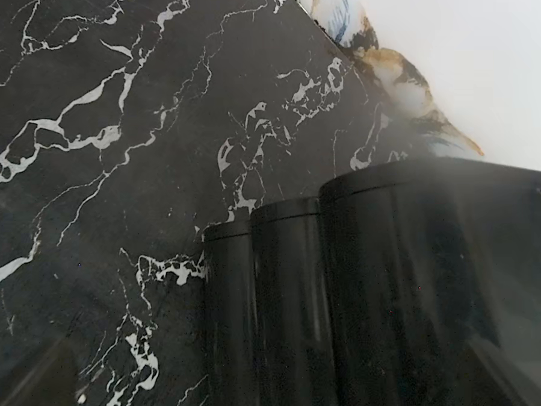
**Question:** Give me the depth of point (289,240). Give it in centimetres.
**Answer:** around 19.0 centimetres

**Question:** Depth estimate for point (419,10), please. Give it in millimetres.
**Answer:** around 380 millimetres

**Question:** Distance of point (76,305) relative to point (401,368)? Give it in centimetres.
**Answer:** around 17.7 centimetres

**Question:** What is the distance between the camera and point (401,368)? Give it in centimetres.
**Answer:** around 15.1 centimetres

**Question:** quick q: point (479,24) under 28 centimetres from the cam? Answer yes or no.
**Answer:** no

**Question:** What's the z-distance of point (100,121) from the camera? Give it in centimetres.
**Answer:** around 26.2 centimetres

